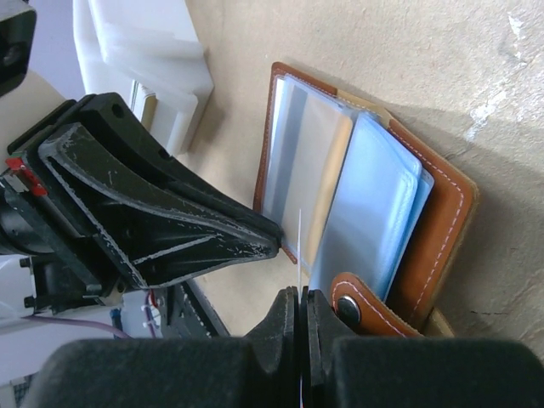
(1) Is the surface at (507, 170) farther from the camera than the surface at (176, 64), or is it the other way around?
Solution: the surface at (176, 64)
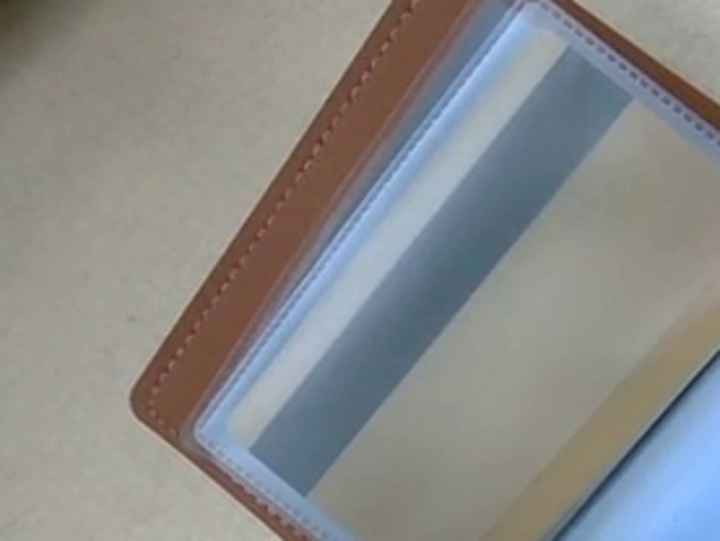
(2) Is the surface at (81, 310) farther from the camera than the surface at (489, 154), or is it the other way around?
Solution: the surface at (81, 310)
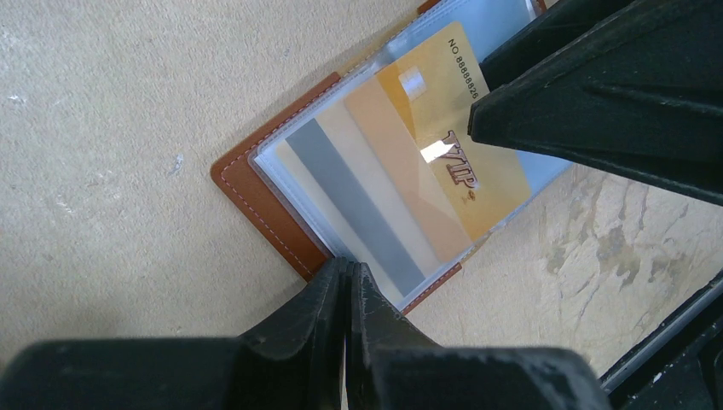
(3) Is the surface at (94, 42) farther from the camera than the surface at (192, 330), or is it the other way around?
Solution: the surface at (192, 330)
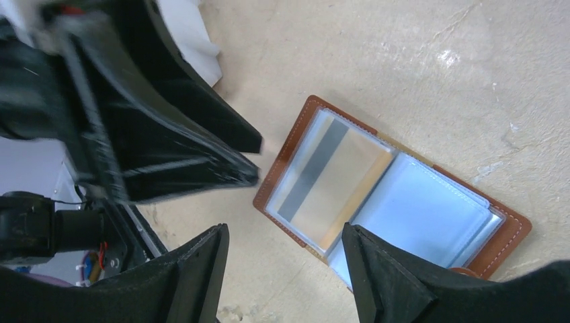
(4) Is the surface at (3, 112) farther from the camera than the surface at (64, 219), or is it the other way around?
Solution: the surface at (64, 219)
